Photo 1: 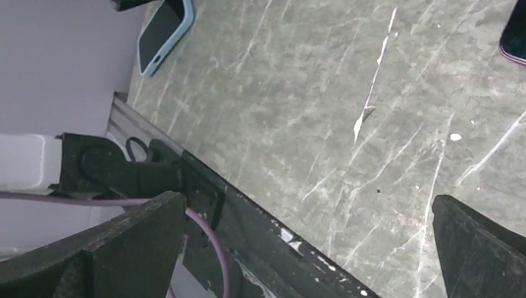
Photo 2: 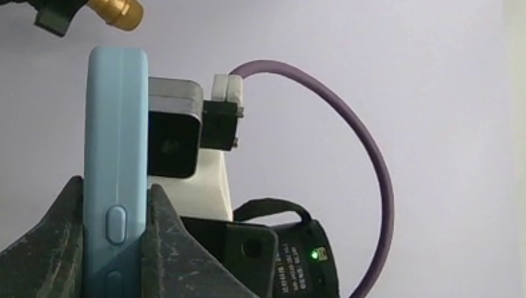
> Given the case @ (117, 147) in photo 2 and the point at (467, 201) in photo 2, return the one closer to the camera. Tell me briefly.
The case @ (117, 147) in photo 2, I think.
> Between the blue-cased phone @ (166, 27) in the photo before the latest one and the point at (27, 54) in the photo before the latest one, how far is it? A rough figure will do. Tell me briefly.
About 0.23 metres.
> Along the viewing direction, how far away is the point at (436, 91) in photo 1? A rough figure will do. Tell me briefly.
0.29 metres from the camera.
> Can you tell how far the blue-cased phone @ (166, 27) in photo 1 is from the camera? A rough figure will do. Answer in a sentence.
I'd estimate 0.62 metres.
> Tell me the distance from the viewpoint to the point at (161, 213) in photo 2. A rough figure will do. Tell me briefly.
Depth: 0.12 metres.
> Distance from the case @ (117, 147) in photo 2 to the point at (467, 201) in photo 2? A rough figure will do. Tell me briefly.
About 0.96 metres.
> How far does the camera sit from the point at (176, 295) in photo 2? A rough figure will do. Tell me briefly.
Roughly 0.08 metres.
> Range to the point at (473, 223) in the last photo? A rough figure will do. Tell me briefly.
1.01 metres or so.
